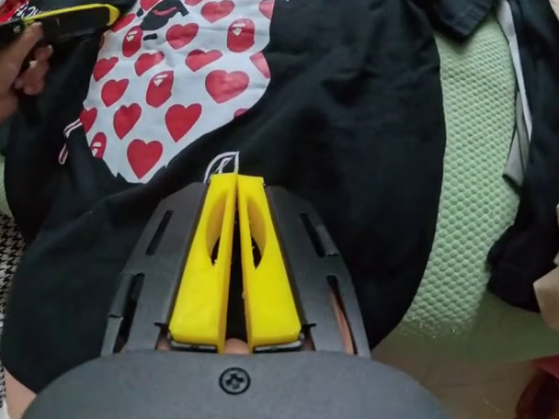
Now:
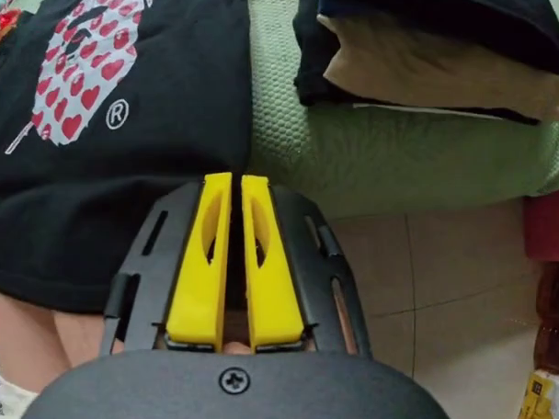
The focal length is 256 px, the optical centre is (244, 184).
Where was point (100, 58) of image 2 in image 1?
[203, 57]
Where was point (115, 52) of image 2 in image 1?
[230, 56]
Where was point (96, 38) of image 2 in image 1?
[195, 19]
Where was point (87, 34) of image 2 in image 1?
[181, 9]
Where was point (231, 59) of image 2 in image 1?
[427, 154]
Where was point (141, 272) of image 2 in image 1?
on the gripper
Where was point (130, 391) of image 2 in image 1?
on the gripper
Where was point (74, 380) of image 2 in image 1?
on the gripper
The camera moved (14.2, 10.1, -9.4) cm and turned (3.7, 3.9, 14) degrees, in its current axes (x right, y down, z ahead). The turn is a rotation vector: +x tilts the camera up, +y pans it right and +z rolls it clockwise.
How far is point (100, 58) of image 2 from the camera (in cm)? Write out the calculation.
Same point in image 1: (203, 57)
Lens distortion: too large to triangulate
Depth by eye ≈ 34.7 cm
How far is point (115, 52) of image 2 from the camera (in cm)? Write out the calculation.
Same point in image 1: (230, 56)
Lens distortion: too large to triangulate
Depth by eye ≈ 34.2 cm
